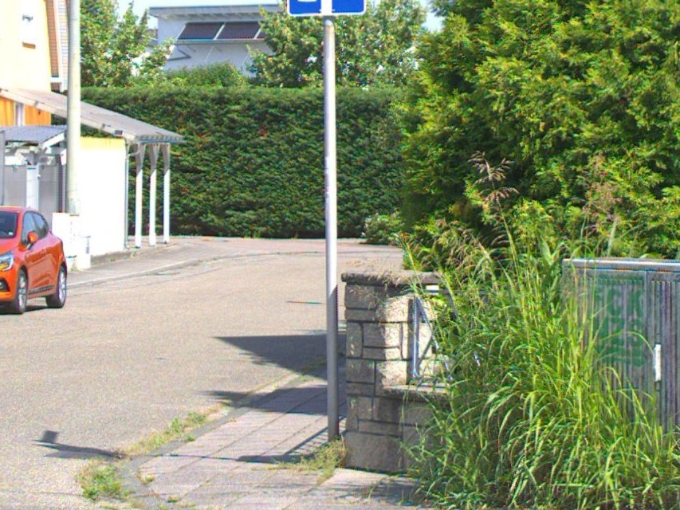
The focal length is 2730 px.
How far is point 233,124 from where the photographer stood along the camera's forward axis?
76380 mm

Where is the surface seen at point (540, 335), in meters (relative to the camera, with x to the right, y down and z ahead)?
(0.90, 0.36, 12.31)

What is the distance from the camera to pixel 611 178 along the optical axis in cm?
1708

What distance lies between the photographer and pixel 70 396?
20514 millimetres

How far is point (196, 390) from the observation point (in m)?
21.5

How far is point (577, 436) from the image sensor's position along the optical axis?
39.8 feet

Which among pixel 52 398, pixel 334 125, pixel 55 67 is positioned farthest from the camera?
pixel 334 125

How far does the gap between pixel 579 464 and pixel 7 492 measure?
308 cm

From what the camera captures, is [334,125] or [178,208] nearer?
[178,208]

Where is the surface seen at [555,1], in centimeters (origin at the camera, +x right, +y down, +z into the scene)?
(139, -163, 1763)

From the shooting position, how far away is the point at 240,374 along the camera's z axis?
2384 centimetres

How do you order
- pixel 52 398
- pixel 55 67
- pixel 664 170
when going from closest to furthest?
1. pixel 664 170
2. pixel 52 398
3. pixel 55 67

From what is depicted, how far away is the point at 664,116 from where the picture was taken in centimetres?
1694

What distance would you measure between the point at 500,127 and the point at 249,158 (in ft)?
193

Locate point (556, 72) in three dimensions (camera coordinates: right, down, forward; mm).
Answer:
(1370, -1151, 17360)

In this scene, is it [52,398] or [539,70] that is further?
[52,398]

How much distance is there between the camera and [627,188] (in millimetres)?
17004

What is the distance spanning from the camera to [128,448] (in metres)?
16.6

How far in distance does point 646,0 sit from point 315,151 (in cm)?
5854

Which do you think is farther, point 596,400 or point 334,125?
point 334,125

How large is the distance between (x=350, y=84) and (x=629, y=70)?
197 feet

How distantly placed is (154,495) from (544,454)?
2.38 metres

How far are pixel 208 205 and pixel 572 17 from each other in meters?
59.7
